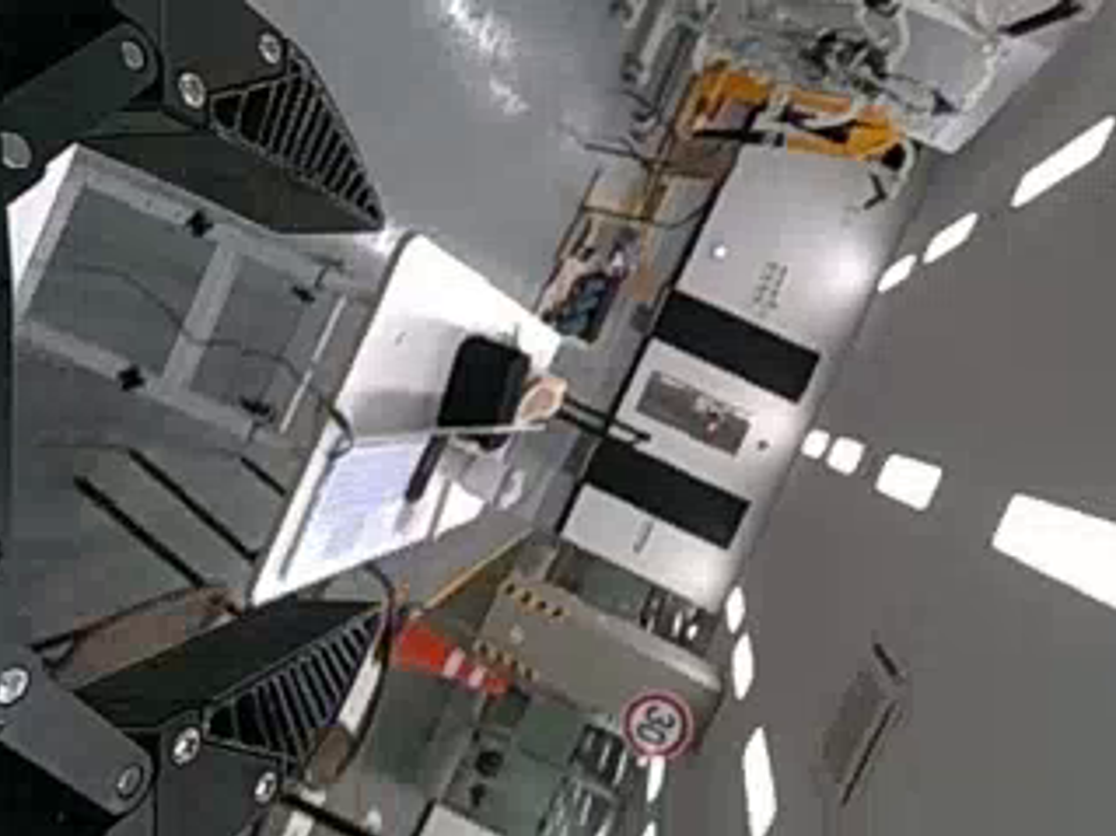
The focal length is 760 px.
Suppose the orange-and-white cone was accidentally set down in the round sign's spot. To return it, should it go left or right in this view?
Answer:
Left
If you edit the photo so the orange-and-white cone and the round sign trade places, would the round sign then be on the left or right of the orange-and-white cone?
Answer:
Left
